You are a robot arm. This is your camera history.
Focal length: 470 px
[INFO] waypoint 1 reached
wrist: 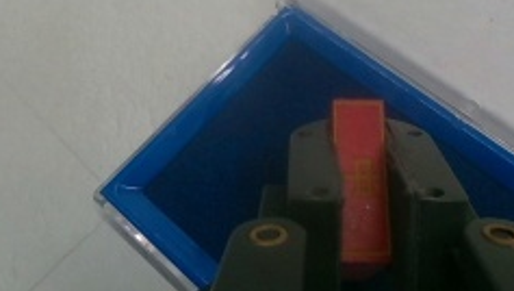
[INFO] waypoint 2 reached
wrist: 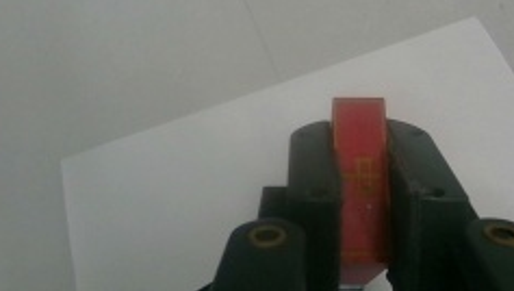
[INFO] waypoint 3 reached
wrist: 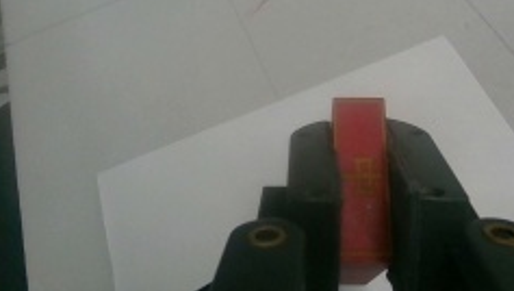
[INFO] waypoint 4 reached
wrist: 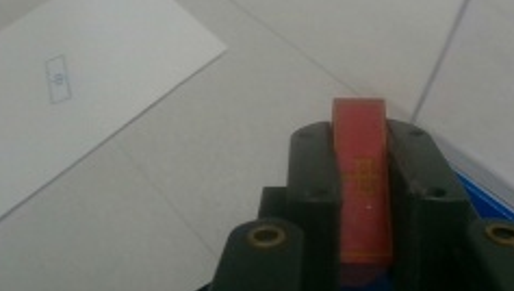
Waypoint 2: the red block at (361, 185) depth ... 91 millimetres
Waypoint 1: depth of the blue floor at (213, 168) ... 137 millimetres
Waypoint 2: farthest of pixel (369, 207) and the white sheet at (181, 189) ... the white sheet at (181, 189)
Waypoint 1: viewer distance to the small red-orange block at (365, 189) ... 92 millimetres
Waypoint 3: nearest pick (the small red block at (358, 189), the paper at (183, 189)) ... the small red block
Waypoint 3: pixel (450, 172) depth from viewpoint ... 80 millimetres
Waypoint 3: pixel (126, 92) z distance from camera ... 207 millimetres
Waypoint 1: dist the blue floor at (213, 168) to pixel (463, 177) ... 70 millimetres
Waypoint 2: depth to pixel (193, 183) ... 150 millimetres
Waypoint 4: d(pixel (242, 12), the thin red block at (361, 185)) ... 176 millimetres
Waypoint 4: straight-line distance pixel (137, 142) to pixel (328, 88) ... 89 millimetres
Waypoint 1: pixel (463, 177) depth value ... 126 millimetres
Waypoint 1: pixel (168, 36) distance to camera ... 176 millimetres
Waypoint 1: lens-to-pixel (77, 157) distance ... 163 millimetres
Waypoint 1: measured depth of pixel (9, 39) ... 185 millimetres
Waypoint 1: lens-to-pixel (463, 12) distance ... 161 millimetres
